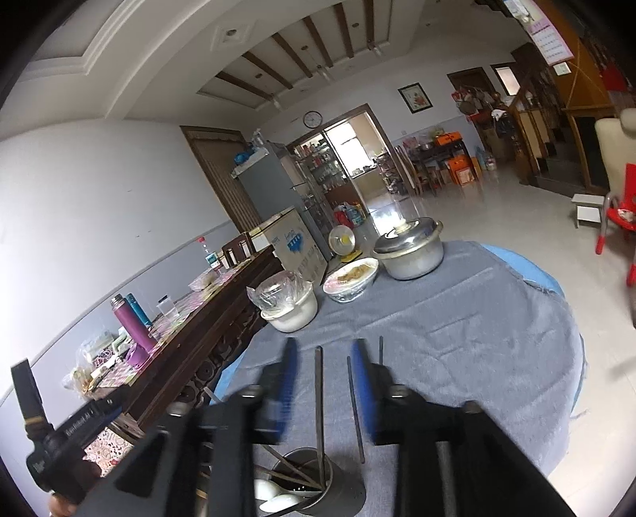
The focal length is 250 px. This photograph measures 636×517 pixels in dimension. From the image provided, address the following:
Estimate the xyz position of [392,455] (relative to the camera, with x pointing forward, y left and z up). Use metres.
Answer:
(0.255, -0.094, -0.232)

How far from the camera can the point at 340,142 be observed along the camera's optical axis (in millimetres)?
4356

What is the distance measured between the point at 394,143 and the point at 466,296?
448.1cm

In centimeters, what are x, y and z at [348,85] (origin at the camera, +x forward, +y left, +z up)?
(352.0, -48.9, 370.0)

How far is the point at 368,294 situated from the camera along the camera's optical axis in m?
0.681

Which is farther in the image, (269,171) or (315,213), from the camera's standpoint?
(315,213)

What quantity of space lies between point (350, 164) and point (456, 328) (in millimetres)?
4888

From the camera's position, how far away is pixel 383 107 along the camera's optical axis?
3.639m

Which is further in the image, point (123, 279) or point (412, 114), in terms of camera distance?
point (412, 114)

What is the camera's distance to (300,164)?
12.895 feet

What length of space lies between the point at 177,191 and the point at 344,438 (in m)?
2.465

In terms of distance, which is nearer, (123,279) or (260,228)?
(123,279)

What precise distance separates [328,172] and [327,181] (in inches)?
7.81

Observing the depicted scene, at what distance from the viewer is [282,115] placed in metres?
3.987

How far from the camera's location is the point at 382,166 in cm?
441.4

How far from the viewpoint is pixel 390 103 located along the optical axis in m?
3.575

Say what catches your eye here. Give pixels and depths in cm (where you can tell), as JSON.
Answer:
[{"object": "red chair", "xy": [620, 211]}, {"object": "grey tablecloth", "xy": [457, 318], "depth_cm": 41.1}, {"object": "metal utensil holder", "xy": [318, 483], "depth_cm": 21.1}]

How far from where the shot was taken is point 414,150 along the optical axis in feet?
11.466
